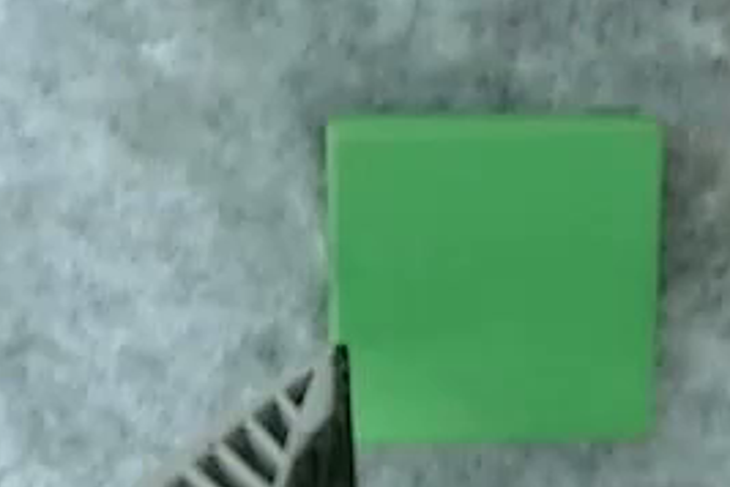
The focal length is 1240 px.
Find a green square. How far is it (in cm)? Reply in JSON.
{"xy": [496, 280], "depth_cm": 13.2}
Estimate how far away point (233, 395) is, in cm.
14.5
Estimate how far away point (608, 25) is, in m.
0.135
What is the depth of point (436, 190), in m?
0.129
